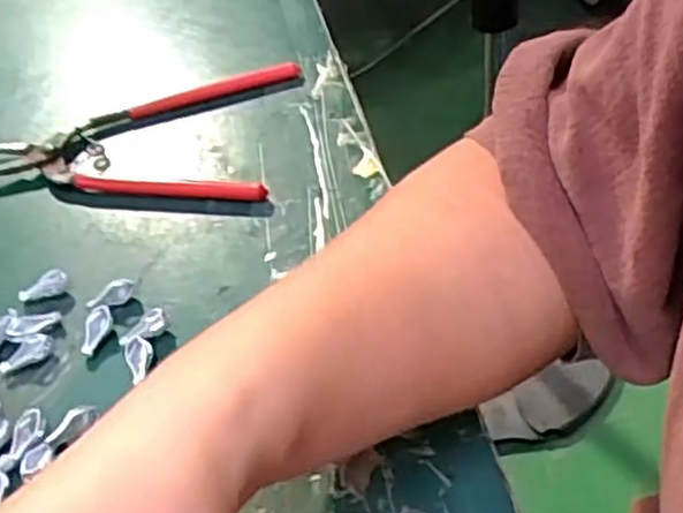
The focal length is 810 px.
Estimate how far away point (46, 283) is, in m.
0.348
